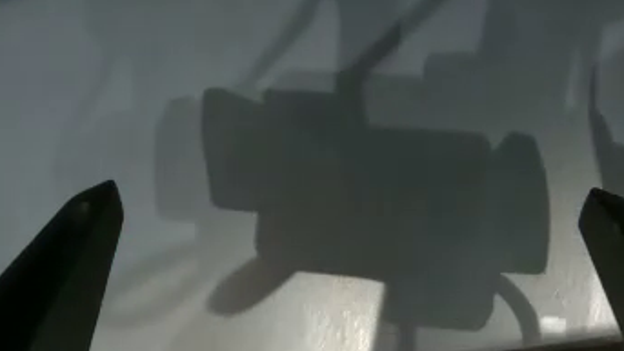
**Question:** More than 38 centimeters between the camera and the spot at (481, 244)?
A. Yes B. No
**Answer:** B

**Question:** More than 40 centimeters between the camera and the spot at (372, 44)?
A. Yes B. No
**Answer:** B

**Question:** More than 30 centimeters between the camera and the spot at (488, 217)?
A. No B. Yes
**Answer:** A

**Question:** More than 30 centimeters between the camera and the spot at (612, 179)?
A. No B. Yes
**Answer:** A

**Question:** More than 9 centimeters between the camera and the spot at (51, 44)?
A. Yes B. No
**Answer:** A

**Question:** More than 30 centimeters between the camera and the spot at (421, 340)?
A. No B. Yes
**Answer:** A

